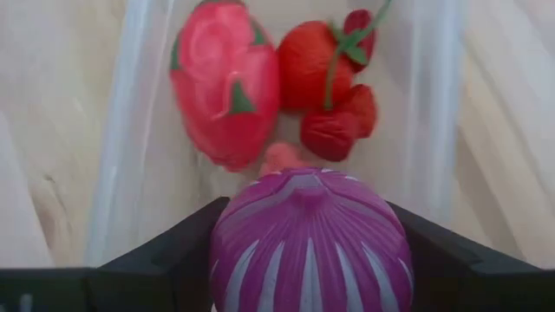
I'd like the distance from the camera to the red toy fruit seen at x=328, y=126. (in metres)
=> 0.119 m.
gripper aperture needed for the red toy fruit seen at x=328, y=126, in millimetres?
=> 23 mm.
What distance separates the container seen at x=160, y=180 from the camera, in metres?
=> 0.151 m.
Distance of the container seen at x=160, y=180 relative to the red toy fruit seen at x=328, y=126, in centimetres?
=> 9.4 cm.
